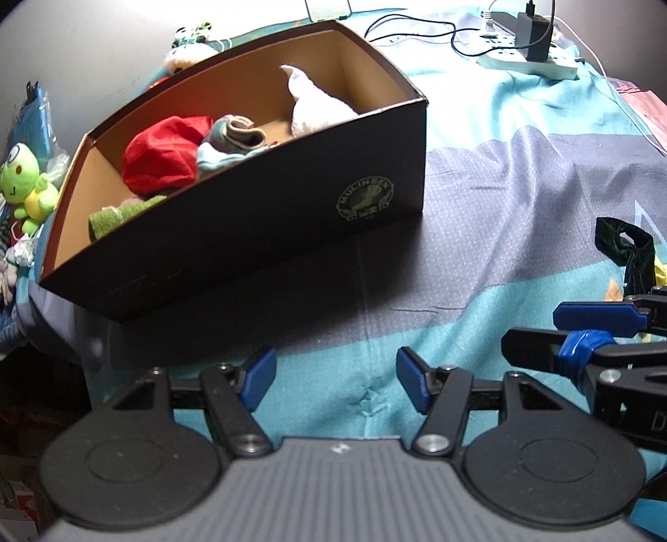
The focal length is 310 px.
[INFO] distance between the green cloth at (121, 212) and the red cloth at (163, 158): 69 millimetres.
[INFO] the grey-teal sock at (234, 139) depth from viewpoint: 242 millimetres.
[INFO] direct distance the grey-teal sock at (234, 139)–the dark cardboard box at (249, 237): 103 millimetres.
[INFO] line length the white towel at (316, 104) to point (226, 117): 89 millimetres.
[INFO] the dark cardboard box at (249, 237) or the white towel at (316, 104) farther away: The white towel.
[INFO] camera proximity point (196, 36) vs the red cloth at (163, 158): The red cloth at (163, 158).
